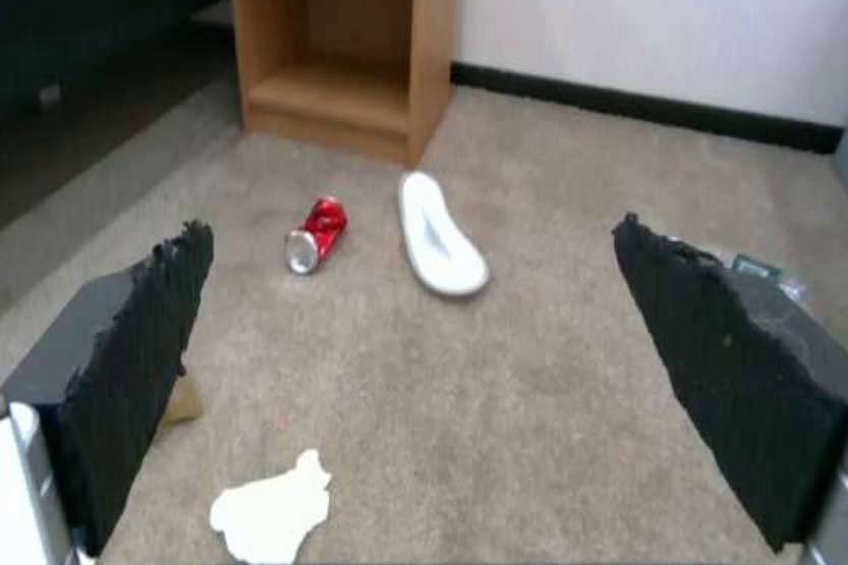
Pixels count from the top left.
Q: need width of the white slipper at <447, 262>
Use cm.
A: approximately 8.7 centimeters
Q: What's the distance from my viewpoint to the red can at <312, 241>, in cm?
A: approximately 75.0 centimeters
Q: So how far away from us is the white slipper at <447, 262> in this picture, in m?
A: approximately 0.746 meters
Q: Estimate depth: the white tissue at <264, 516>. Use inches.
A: approximately 19.1 inches
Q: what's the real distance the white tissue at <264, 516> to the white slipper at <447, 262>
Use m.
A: approximately 0.384 meters
